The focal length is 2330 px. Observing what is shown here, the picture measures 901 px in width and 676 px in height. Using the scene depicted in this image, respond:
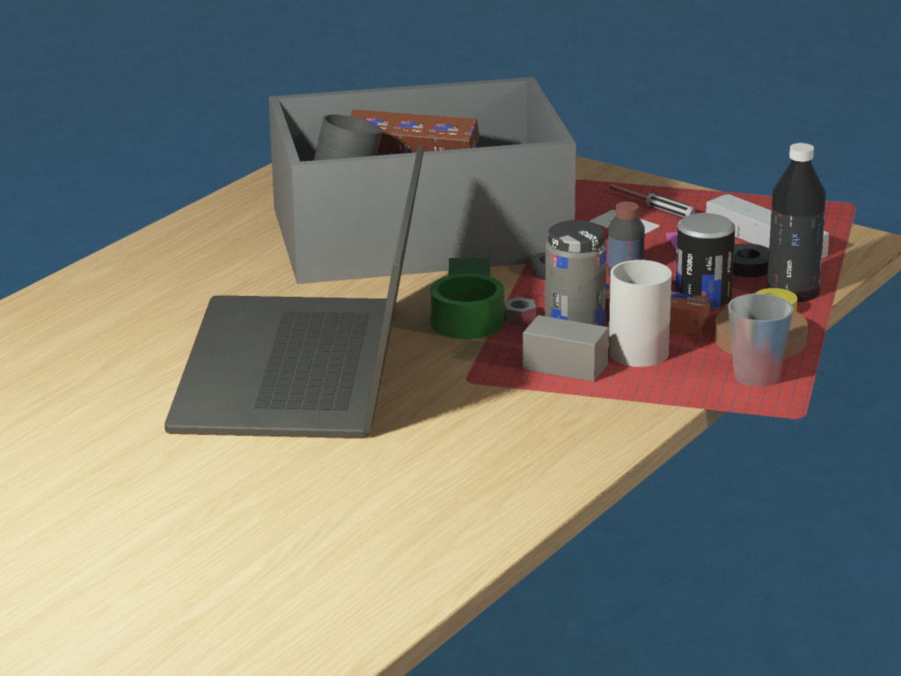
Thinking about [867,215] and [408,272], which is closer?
[408,272]

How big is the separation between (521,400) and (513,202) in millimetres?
399

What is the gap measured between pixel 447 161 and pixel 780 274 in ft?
1.510

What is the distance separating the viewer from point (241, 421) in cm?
275.2

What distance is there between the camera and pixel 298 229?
308.2cm

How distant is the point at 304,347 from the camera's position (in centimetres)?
292.1

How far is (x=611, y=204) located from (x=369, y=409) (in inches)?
29.93

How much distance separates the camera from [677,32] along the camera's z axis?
6503mm

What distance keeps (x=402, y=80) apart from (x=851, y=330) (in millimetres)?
1785

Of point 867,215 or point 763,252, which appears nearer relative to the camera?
point 763,252

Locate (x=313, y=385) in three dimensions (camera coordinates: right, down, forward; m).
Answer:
(-0.166, 0.058, 2.827)

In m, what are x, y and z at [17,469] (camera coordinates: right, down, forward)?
(-0.497, 0.151, 2.678)

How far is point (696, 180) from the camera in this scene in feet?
18.216

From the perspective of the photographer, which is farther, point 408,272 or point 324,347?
point 408,272

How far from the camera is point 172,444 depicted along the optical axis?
2.726m

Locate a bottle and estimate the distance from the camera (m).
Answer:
[626, 235], 3.084 m

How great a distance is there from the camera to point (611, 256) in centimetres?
311.0

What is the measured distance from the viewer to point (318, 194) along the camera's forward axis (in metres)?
3.066

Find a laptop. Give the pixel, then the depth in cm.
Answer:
(289, 361), 288.7 cm
